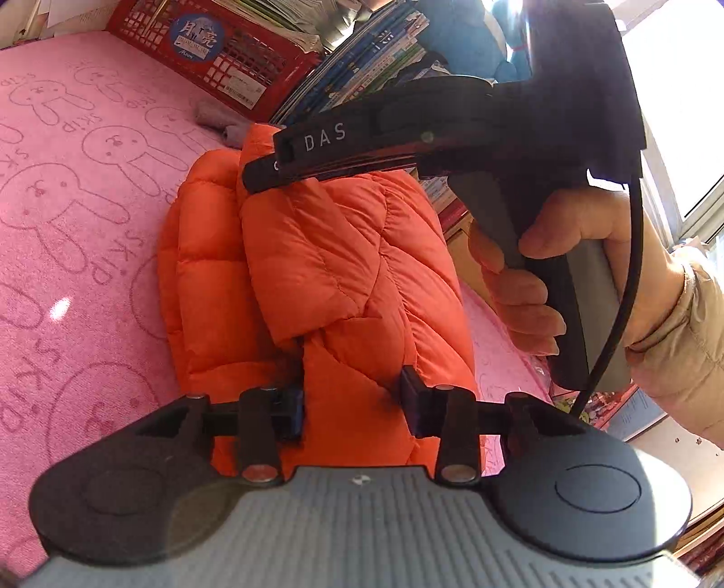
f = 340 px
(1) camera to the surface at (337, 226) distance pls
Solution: 14.9 centimetres.
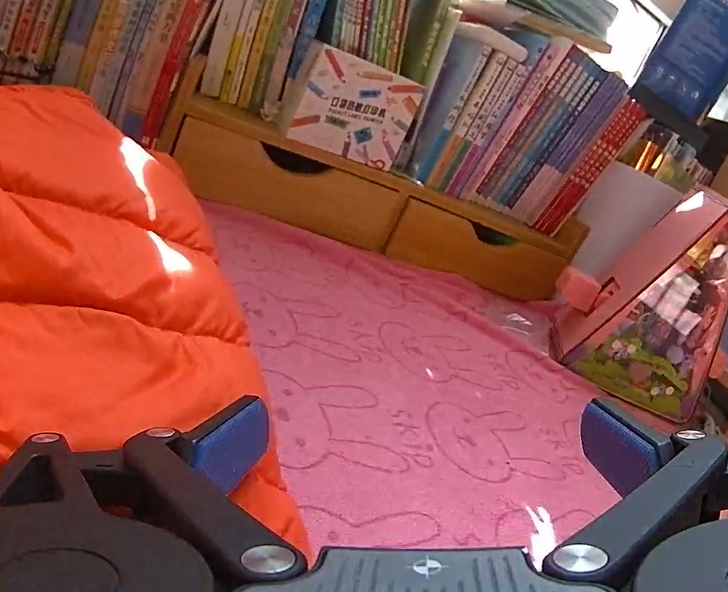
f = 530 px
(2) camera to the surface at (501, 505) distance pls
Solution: 29.1 centimetres.
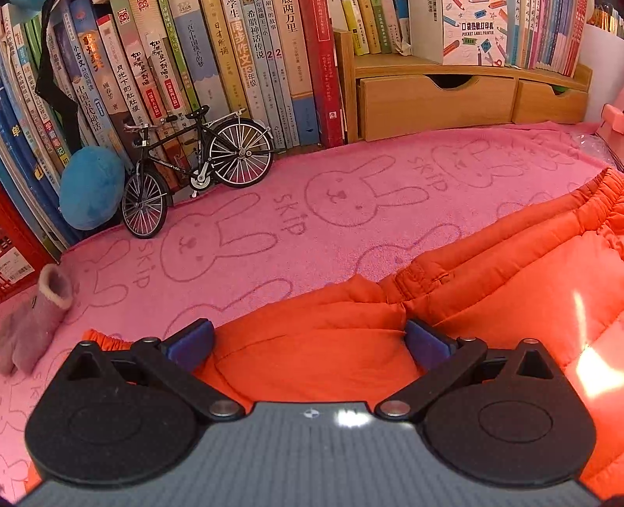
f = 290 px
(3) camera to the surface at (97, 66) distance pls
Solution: 16.8 centimetres.
